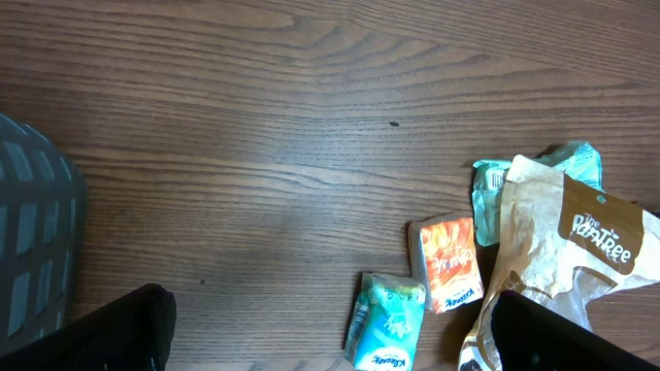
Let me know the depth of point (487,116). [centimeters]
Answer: 31.4
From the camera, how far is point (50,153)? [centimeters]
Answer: 18.2
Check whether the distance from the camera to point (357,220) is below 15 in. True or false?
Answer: true
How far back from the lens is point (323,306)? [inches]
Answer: 11.1
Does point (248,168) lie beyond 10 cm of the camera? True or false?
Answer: true
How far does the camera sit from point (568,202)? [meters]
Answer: 0.268
